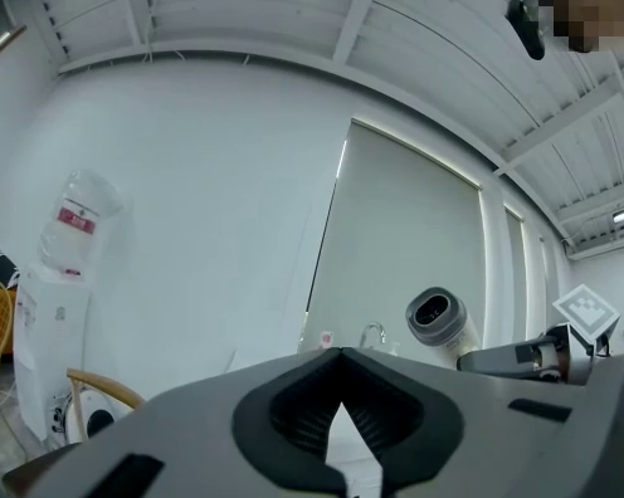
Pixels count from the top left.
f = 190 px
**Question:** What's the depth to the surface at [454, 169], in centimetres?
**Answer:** 146.4

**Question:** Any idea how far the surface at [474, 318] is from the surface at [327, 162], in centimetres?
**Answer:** 159.8

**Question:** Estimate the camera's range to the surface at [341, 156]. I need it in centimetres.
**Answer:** 108.3

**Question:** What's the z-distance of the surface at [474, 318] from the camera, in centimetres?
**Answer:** 112.4

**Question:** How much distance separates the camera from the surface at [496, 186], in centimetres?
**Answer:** 142.1

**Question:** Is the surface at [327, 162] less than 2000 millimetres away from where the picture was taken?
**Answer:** yes

